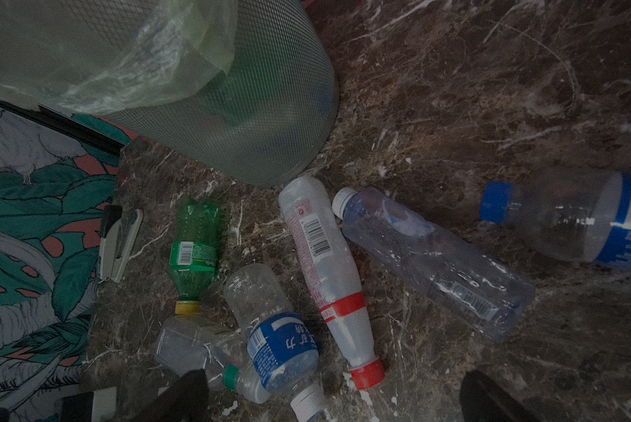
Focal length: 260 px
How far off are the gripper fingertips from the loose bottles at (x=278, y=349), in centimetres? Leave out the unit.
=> 16.6
